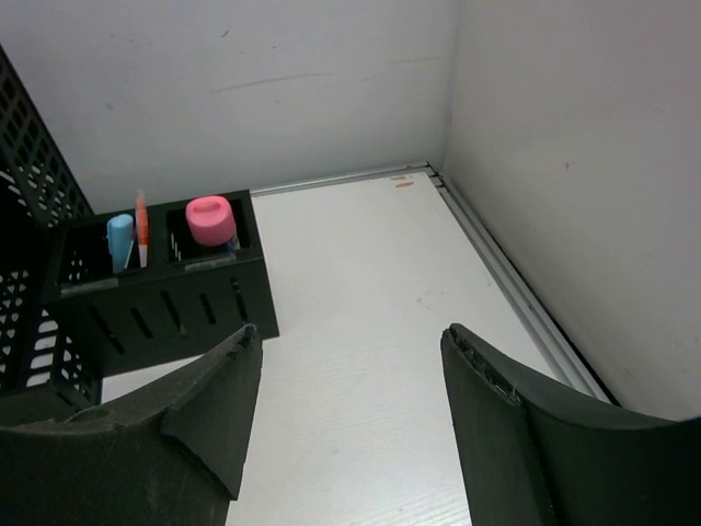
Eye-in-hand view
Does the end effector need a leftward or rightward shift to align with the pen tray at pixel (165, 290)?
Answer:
My answer: left.
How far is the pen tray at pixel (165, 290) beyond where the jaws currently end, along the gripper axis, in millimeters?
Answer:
I'd say 159 millimeters.
